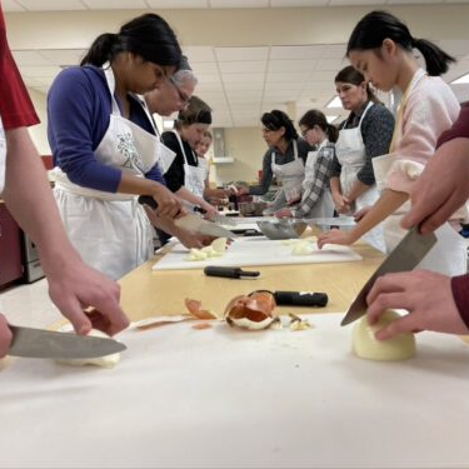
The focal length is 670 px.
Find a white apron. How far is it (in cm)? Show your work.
Position in the image: (111, 211)
Opposite edges: (104, 272), (111, 69)
Size in the image = sqrt((111 - 104)**2 + (272 - 69)**2) = 203 px
True size ~ 67.1 cm
Depth = focal length * true size / size in the image = 670 * 67.1 / 203 = 221.5 cm
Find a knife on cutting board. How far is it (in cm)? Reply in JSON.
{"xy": [59, 344], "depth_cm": 120.6}
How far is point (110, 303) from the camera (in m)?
1.303
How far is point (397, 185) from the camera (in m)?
1.945
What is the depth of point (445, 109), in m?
1.982
